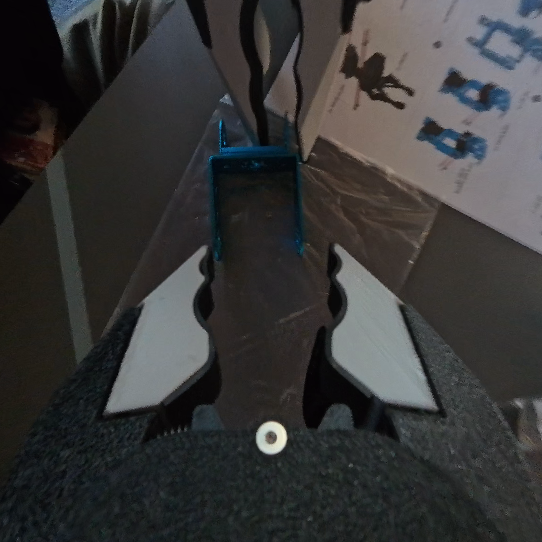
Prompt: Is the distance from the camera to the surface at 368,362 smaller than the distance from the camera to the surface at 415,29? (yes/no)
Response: yes

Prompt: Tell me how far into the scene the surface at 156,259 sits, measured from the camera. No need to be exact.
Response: Approximately 18 cm.

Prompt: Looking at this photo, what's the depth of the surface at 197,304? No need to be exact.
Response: 9 cm or so.

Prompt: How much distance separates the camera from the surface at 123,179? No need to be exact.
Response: I'd estimate 18 cm.

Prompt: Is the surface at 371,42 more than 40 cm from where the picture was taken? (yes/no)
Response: no

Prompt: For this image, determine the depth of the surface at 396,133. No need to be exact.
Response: It's about 19 cm away.

